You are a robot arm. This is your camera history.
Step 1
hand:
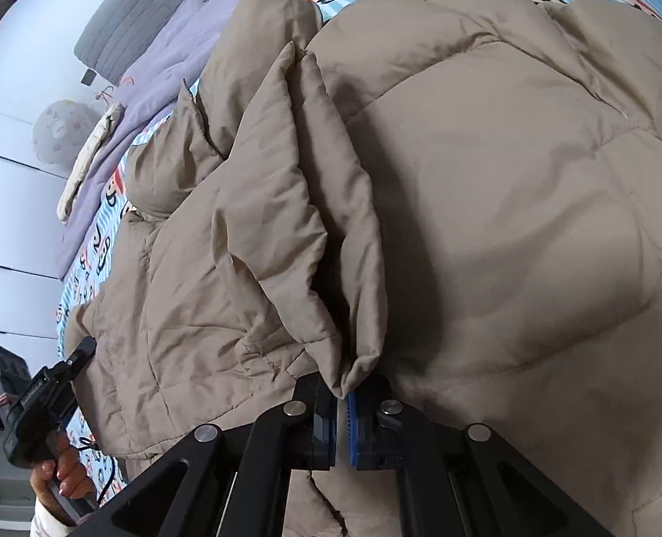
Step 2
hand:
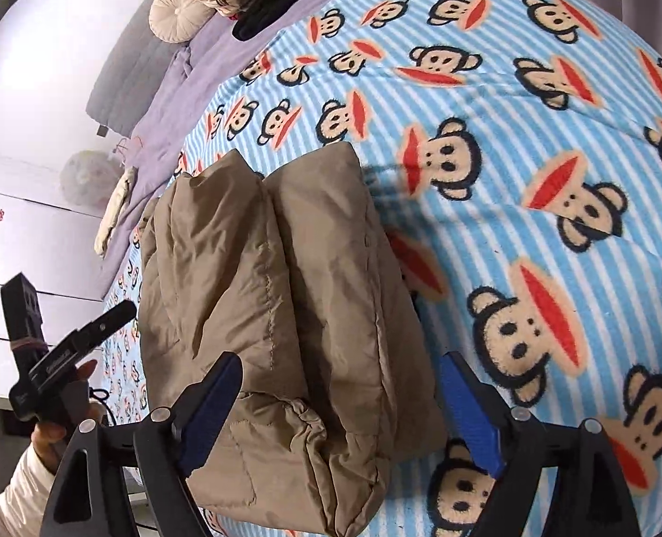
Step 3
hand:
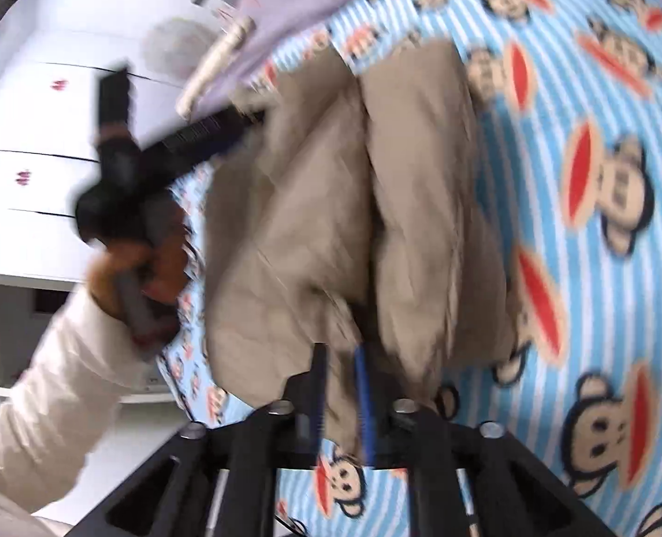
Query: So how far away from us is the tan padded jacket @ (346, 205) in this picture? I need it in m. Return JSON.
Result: {"result_m": 0.131}
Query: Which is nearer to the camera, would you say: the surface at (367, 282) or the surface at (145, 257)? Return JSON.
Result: {"result": "surface at (367, 282)"}
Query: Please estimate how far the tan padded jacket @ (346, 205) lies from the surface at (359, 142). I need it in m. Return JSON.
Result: {"result_m": 0.033}
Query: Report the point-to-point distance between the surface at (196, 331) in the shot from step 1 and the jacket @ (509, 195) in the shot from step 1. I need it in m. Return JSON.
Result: {"result_m": 0.151}
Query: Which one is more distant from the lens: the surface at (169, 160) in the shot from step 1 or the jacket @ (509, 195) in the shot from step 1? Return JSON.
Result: {"result": "surface at (169, 160) in the shot from step 1"}
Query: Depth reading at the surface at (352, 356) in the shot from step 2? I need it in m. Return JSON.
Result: {"result_m": 0.128}
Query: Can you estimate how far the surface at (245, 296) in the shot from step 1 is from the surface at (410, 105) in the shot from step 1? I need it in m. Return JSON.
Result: {"result_m": 0.104}
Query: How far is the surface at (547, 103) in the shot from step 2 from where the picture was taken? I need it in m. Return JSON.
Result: {"result_m": 0.145}
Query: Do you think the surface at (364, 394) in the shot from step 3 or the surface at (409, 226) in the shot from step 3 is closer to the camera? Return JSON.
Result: {"result": "surface at (364, 394) in the shot from step 3"}
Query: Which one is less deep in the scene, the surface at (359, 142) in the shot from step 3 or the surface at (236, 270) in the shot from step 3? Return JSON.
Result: {"result": "surface at (359, 142) in the shot from step 3"}
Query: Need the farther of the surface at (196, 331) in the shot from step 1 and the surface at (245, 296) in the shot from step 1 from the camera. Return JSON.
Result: {"result": "surface at (196, 331) in the shot from step 1"}
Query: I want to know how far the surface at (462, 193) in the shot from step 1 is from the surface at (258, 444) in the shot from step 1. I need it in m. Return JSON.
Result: {"result_m": 0.099}
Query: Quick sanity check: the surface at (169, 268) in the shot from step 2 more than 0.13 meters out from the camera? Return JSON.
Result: {"result": true}
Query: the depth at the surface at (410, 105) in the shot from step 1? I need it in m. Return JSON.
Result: {"result_m": 0.102}
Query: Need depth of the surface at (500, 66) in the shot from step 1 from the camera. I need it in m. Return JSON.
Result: {"result_m": 0.080}
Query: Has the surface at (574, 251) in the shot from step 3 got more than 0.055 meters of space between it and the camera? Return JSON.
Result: {"result": true}
